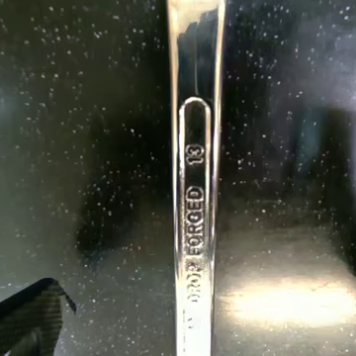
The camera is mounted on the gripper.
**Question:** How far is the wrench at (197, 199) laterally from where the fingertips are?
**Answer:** 0.004 m left

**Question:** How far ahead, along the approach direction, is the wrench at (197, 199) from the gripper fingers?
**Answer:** 0.010 m

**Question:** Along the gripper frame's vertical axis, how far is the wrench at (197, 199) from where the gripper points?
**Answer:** 0.029 m up

